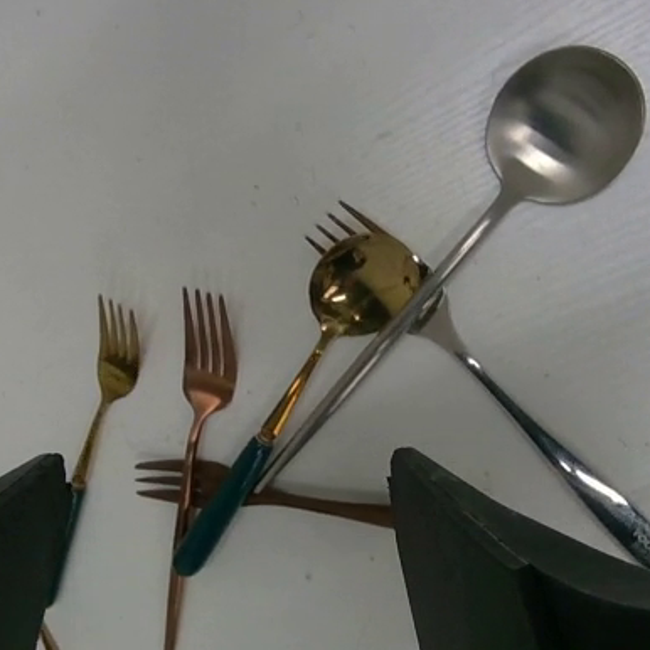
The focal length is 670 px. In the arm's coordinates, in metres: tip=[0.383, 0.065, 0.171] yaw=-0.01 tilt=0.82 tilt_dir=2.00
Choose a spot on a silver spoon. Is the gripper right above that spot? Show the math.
Silver spoon: pixel (568, 113)
Where the gripper would land: (381, 377)
Offset right in the picture ≈ 0.067 m
Offset up in the picture ≈ 0.093 m
Picture right, in the arm's axes = (cos(yaw), sin(yaw)) = (cos(-0.01), sin(-0.01)) = (1.000, -0.010)
Picture up, in the arm's axes = (-sin(yaw), cos(yaw)) = (0.010, 1.000)
Move = offset right × picture right + offset up × picture up = 0.067 × (1.000, -0.010) + 0.093 × (0.010, 1.000) = (0.068, 0.092) m
Target = tip + move = (0.383, 0.065) + (0.068, 0.092) = (0.451, 0.157) m
Distance to move = √(0.068² + 0.092²) = 0.114 m
Lined up (within 0.02 m)? 0.114 ≥ 0.02, so no
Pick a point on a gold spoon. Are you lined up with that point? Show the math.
Gold spoon: pixel (366, 277)
Where the gripper would land: (381, 377)
Offset right in the picture ≈ 0.003 m
Offset up in the picture ≈ 0.041 m
Picture right, in the arm's axes = (cos(yaw), sin(yaw)) = (cos(-0.01), sin(-0.01)) = (1.000, -0.010)
Picture up, in the arm's axes = (-sin(yaw), cos(yaw)) = (0.010, 1.000)
Move = offset right × picture right + offset up × picture up = 0.003 × (1.000, -0.010) + 0.041 × (0.010, 1.000) = (0.003, 0.041) m
Target = tip + move = (0.383, 0.065) + (0.003, 0.041) = (0.386, 0.106) m
Distance to move = √(0.003² + 0.041²) = 0.041 m
Lined up (within 0.02 m)? 0.041 ≥ 0.02, so no
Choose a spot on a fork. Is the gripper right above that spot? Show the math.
Fork: pixel (207, 332)
Where the gripper would land: (381, 377)
Offset right in the picture ≈ -0.078 m
Offset up in the picture ≈ 0.017 m
Picture right, in the arm's axes = (cos(yaw), sin(yaw)) = (cos(-0.01), sin(-0.01)) = (1.000, -0.010)
Picture up, in the arm's axes = (-sin(yaw), cos(yaw)) = (0.010, 1.000)
Move = offset right × picture right + offset up × picture up = -0.078 × (1.000, -0.010) + 0.017 × (0.010, 1.000) = (-0.078, 0.018) m
Target = tip + move = (0.383, 0.065) + (-0.078, 0.018) = (0.305, 0.083) m
Distance to move = √((-0.078)² + 0.018²) = 0.080 m
Lined up (within 0.02 m)? 0.080 ≥ 0.02, so no
